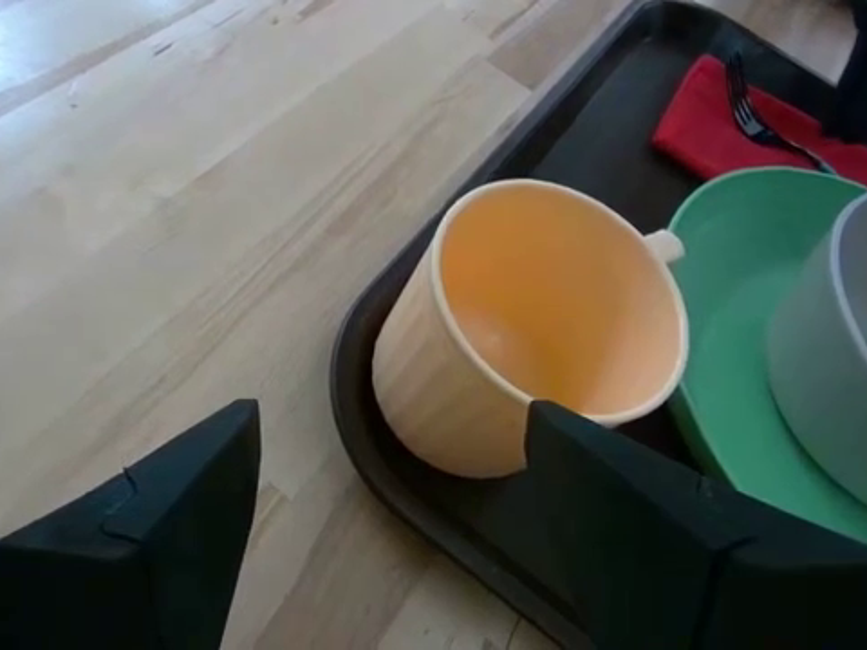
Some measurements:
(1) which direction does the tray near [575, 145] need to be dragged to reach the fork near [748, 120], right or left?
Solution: right
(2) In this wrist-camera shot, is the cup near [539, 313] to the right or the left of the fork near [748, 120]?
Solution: left
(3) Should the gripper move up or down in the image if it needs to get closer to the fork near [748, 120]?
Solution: up
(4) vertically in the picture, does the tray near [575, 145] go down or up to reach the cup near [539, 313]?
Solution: down
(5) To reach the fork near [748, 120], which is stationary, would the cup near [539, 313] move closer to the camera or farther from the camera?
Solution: farther
